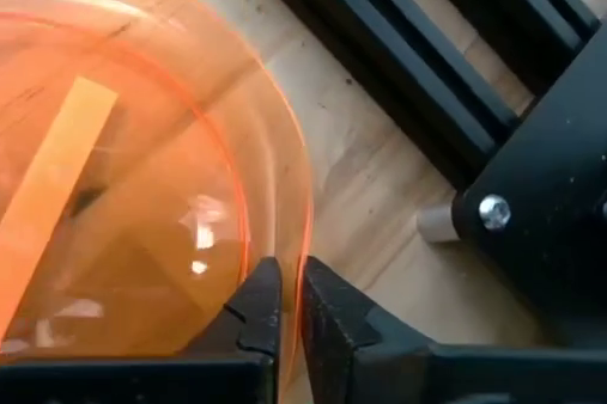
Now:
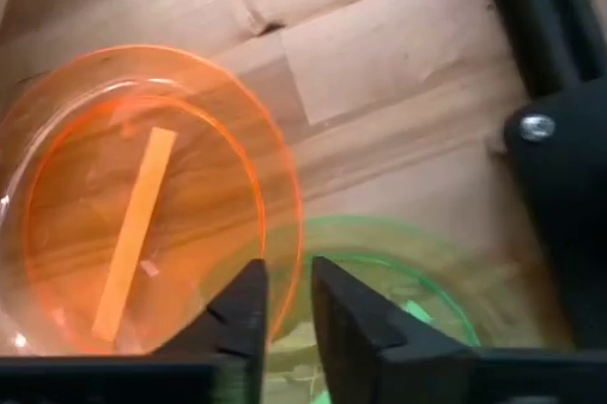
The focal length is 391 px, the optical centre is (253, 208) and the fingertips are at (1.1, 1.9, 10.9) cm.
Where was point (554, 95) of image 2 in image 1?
[491, 167]
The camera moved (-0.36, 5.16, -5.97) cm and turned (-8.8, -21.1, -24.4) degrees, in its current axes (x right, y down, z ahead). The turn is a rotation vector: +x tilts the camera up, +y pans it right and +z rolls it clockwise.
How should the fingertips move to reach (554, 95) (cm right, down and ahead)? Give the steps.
In image 1: (491, 167)
Lens distortion: small
Corrected for the turn = (491, 167) rotated by (8.8, 21.1, 24.4) degrees = (769, 262)
Parallax in x = 769 − 554 = 215 px
Pixels from centre = 769 − 253 = 516 px
Depth = (focal length × move right − pixels from centre × move ahead) ÷ parallax = (391 × (-0.36) − 516 × (-5.97)) ÷ 215 = (-140.76 − (-3080.52)) ÷ 215 = 2939.76 ÷ 215 = 13.7 cm
Right of the camera ≈ 10.7 cm
Down from the camera ≈ -4.0 cm
Offset = (right, down, depth) − fingertips = (10.7, -4.0, 13.7) − (1.1, 1.9, 10.9) = (9.6, -5.9, 2.8) cm
Would the fingertips close on that exact spot? no
